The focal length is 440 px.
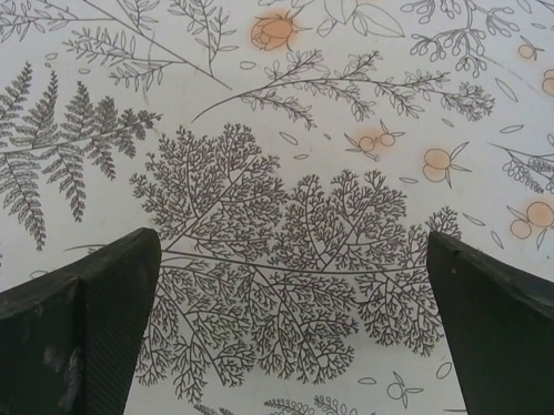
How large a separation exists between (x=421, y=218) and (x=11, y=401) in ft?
0.490

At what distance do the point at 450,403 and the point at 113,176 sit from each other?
0.520ft

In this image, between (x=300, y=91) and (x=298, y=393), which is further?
(x=300, y=91)

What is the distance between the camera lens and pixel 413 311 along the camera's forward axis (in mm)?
170

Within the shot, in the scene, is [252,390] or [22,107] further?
[22,107]

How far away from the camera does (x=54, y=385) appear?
83mm

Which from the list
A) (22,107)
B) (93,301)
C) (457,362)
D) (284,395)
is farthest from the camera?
(22,107)

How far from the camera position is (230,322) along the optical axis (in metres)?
0.169

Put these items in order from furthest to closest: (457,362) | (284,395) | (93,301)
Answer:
(284,395), (457,362), (93,301)

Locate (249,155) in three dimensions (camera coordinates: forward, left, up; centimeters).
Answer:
(18.3, 1.2, 2.2)

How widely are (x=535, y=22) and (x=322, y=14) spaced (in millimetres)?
101

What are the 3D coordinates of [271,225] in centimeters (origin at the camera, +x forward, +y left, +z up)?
(17.7, 0.2, -0.7)

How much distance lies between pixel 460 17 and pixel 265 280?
0.494 feet

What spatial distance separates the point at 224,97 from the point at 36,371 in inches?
5.37

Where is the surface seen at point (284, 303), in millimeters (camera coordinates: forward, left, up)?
(170, -3, -37)

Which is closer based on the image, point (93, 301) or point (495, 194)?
point (93, 301)

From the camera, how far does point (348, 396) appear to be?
0.164 meters

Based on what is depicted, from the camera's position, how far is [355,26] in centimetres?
19.6

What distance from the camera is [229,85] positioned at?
0.621ft

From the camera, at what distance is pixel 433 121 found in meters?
0.186

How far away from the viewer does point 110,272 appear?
10.7cm

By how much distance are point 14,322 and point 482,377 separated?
0.344ft

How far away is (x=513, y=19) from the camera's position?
19.6cm
